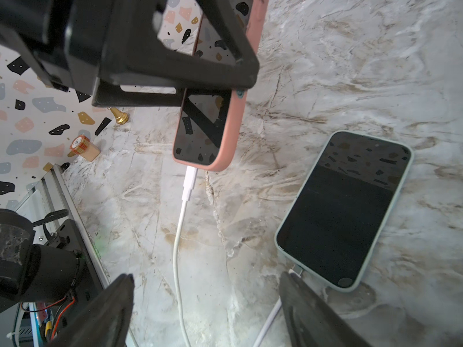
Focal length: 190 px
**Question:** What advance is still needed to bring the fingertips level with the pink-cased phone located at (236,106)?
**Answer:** Around 54 mm

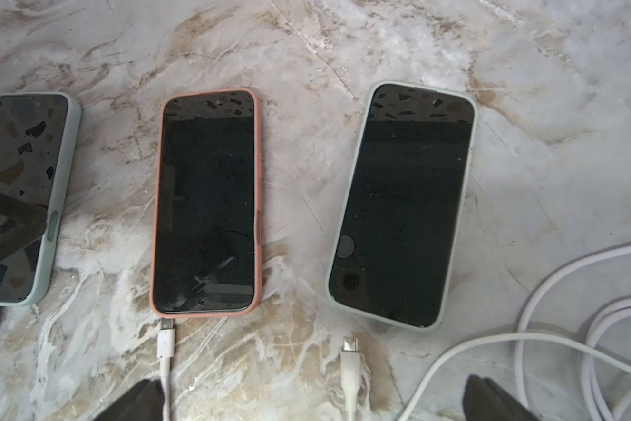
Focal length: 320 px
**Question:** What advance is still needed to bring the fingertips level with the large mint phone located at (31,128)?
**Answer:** Around 178 mm

